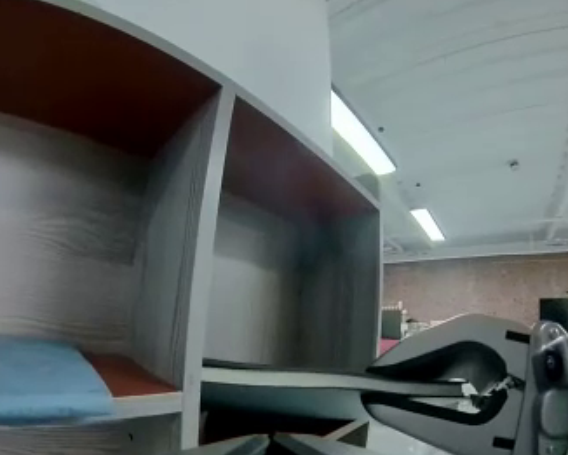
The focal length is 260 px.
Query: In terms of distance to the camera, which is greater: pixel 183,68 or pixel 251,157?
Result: pixel 251,157
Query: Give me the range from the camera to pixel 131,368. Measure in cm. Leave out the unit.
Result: 15.0
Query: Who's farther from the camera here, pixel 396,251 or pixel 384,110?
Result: pixel 396,251
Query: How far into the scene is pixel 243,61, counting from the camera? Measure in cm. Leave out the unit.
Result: 42.0
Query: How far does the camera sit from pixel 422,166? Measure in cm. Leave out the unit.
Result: 286.5
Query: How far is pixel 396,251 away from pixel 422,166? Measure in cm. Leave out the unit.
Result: 254.8
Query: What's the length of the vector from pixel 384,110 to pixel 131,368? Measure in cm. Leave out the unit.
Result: 255.1
